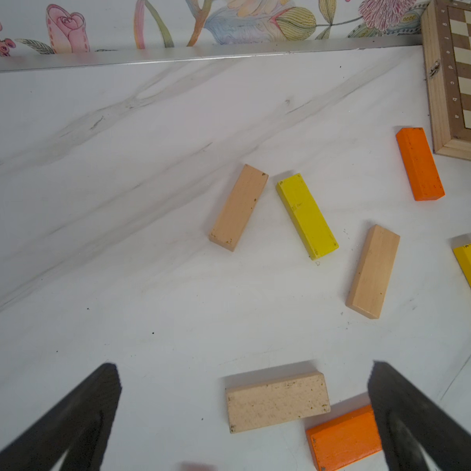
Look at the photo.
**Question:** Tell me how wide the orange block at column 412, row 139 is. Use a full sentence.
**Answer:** For the orange block at column 412, row 139, the width is 34 mm.

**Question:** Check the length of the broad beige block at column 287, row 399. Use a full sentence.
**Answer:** The estimated length of the broad beige block at column 287, row 399 is 87 mm.

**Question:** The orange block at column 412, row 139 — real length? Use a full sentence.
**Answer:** The longest measurement of the orange block at column 412, row 139 is around 90 mm.

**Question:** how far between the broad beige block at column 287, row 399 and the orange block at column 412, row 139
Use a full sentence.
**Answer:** The 3D distance between the broad beige block at column 287, row 399 and the orange block at column 412, row 139 comes to 310 mm.

